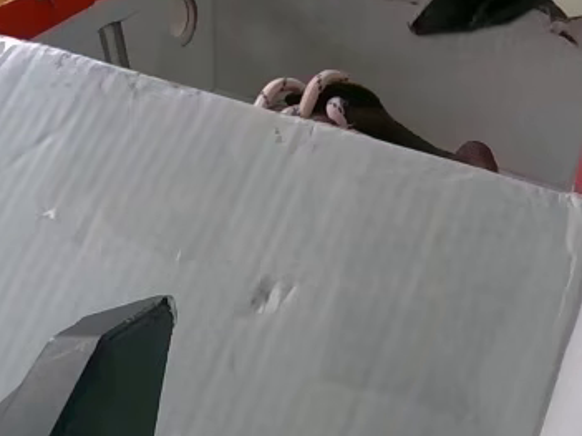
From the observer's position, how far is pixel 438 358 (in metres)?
0.13

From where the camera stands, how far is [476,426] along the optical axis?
0.402 feet

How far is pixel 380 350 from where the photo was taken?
5.17 inches

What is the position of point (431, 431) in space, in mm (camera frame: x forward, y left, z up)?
(124, -28, -42)

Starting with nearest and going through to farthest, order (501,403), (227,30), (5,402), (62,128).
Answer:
(5,402)
(501,403)
(62,128)
(227,30)

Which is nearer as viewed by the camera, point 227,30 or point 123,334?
point 123,334

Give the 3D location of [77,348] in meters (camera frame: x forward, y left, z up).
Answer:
(0.077, 0.025, -0.015)

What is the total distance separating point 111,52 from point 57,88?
8.4 centimetres

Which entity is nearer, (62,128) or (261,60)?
(62,128)

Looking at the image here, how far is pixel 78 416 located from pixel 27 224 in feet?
0.31

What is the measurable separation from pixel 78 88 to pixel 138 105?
1.6 centimetres

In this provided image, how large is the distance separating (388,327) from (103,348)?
70 millimetres

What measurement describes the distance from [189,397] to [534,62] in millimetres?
174

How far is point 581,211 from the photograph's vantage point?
139mm

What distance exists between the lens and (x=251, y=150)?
0.15 metres

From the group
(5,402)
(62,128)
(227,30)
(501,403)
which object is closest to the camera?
(5,402)

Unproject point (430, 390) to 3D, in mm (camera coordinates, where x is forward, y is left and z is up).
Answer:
(127, -28, -35)

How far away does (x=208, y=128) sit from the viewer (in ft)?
0.52

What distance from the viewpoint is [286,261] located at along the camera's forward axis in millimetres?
142

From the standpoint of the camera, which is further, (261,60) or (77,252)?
(261,60)

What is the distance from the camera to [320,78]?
0.645ft

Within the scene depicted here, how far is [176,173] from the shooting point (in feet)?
0.50

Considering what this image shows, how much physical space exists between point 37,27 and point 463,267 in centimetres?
14.9
